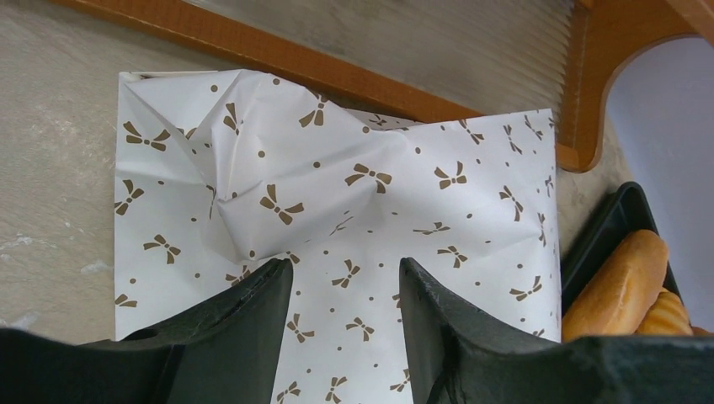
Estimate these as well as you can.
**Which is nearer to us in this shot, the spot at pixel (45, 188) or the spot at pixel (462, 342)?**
The spot at pixel (462, 342) is nearer.

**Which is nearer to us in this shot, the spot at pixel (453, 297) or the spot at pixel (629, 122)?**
The spot at pixel (453, 297) is nearer.

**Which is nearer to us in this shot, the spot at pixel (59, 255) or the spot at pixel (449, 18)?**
The spot at pixel (59, 255) is nearer.

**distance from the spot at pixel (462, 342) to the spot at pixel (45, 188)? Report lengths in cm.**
20.3 cm or so.

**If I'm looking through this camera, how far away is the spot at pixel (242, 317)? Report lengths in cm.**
Looks like 8.7 cm.

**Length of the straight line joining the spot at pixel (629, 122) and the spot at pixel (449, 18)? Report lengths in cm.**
~30.8 cm

